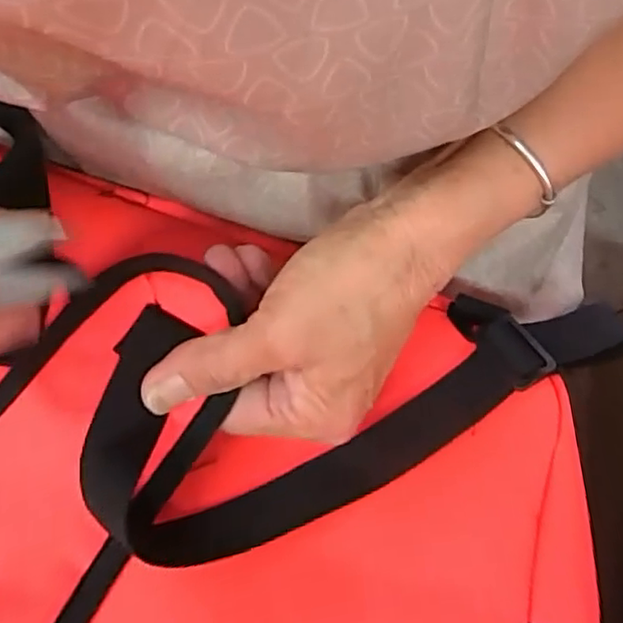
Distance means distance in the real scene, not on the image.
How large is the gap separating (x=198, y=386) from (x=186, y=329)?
2.4 cm

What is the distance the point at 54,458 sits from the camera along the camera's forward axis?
263 millimetres

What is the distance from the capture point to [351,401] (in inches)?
9.72

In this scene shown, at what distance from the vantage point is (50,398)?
265mm

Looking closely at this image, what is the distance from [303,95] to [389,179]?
0.437 feet

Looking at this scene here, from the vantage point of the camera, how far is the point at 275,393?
0.256 meters

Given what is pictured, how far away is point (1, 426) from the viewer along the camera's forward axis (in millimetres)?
263

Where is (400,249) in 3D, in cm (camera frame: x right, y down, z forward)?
(3.4, -2.5, 22.9)

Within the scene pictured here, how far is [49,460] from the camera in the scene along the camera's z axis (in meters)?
0.262

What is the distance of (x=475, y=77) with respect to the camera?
17.3 centimetres

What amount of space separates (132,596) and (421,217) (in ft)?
0.517

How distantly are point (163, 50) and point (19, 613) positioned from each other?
0.197 metres

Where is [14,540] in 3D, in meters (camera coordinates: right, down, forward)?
(-0.098, 0.072, 0.255)

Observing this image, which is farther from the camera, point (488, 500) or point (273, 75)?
point (488, 500)

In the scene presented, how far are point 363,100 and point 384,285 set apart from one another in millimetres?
81

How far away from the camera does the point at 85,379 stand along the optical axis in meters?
0.265

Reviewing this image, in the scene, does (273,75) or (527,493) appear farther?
(527,493)

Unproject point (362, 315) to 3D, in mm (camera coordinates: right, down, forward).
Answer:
(20, -1, 229)

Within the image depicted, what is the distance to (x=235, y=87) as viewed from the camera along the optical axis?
0.152 m

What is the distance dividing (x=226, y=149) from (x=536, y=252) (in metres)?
0.190
